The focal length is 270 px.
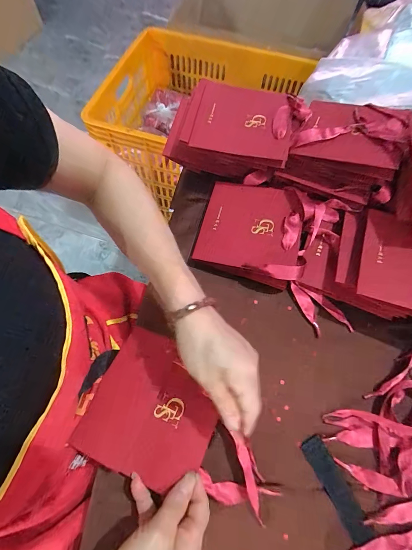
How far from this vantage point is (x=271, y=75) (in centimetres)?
86.4

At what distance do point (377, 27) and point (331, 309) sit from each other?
0.891 metres

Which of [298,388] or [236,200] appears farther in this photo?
[236,200]

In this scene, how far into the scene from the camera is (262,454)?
1.006 ft

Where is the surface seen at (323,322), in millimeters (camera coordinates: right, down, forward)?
(158, 64, 366)

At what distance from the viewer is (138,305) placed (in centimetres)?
42.8

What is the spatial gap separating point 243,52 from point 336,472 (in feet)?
3.450

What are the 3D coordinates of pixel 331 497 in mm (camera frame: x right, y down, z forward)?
(133, 236, 289)

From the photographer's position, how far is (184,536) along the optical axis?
22.9 cm

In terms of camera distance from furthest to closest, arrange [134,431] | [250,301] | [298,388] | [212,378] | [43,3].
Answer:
[43,3] > [250,301] > [298,388] > [134,431] > [212,378]

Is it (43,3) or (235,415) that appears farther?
(43,3)

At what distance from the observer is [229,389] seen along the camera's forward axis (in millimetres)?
234

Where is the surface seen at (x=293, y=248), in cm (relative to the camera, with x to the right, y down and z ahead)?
(11.7, -3.5, 36.3)

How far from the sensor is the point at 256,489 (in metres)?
0.284

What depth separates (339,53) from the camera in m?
0.748

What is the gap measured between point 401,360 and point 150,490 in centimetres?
33.0

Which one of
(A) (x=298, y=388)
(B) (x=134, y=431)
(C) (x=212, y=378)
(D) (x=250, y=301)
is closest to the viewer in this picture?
(C) (x=212, y=378)

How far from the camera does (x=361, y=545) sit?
272 millimetres

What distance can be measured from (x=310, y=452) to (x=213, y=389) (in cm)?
16.4

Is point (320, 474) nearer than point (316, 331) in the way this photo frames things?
Yes

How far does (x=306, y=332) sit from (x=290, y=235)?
131mm

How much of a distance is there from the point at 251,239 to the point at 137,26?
2.265 metres

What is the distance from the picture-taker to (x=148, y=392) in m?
0.311
